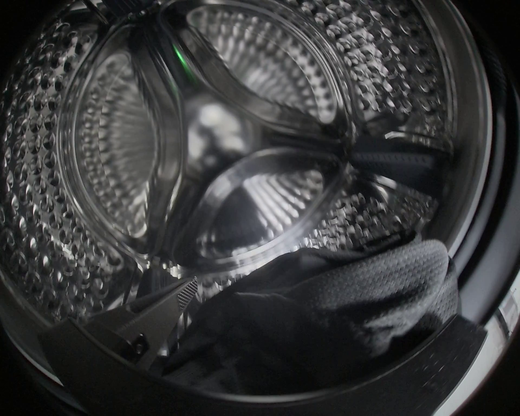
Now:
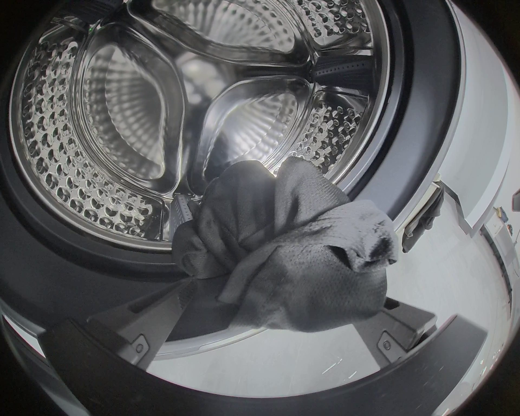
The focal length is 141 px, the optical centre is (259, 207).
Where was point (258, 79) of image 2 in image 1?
[287, 149]
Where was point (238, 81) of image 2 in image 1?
[264, 147]
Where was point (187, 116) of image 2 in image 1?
[185, 171]
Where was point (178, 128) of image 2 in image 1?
[172, 183]
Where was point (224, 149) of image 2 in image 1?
[225, 221]
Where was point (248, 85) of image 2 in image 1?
[275, 154]
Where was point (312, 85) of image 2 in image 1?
[343, 166]
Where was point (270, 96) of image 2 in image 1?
[295, 170]
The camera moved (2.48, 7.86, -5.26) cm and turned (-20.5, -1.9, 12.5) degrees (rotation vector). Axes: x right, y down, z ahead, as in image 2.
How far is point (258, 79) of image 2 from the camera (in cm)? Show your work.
In image 1: (287, 149)
Lens distortion: too large to triangulate
Depth ≈ 20.8 cm
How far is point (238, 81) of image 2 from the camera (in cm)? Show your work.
In image 1: (264, 147)
Lens distortion: too large to triangulate
Depth ≈ 20.0 cm
